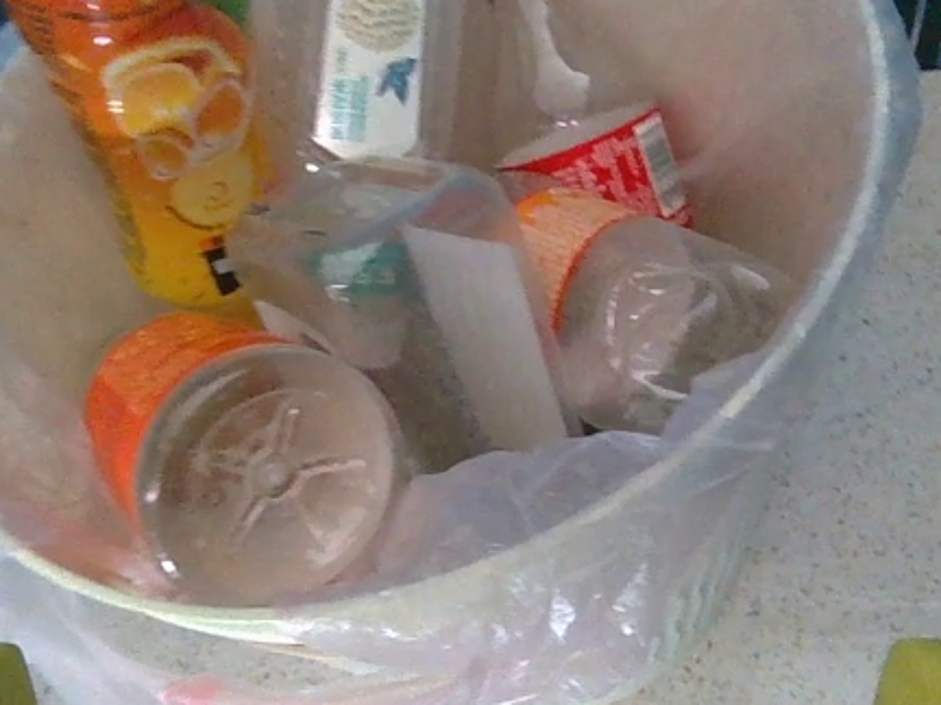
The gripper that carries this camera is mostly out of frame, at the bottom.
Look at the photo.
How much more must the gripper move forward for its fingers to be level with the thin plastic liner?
2.1 inches along the approach axis.
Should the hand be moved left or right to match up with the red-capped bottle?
Right.
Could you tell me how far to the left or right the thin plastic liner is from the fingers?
Just about 0.7 inches to the right.
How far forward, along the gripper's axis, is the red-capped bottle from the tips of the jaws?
That'd be 9.9 inches.
